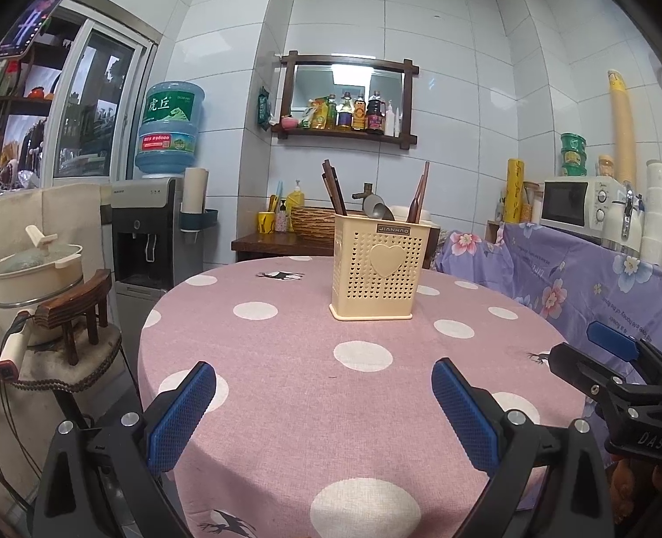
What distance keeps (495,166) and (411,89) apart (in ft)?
2.159

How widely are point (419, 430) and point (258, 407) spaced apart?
14.1cm

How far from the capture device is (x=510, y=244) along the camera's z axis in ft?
3.670

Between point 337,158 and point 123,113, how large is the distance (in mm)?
1112

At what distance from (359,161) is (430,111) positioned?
1.737 feet

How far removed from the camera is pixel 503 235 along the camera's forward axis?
3.828 ft

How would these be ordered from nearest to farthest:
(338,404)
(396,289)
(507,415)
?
(507,415)
(338,404)
(396,289)

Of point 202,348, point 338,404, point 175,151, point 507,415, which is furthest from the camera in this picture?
point 175,151

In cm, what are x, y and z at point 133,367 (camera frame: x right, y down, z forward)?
(-91.5, 44.4, 94.4)

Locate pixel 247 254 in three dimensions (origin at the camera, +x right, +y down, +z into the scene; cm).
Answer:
(-35.1, -6.4, 110.0)

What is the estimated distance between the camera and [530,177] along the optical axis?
116.3 centimetres

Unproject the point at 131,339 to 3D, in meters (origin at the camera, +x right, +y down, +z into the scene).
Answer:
(-0.867, 0.293, 0.911)

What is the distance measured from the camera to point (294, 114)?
1332 mm

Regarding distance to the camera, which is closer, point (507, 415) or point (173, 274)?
point (507, 415)

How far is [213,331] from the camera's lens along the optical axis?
0.325 meters

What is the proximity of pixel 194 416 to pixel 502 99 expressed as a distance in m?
1.950

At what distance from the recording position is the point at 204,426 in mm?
171

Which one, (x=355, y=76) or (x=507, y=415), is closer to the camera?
(x=507, y=415)

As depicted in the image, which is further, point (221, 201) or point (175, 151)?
point (221, 201)

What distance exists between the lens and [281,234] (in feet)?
4.090

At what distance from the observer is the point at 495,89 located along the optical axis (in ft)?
3.855

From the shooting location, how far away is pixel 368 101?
1218 mm

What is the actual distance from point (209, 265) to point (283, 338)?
93.7cm
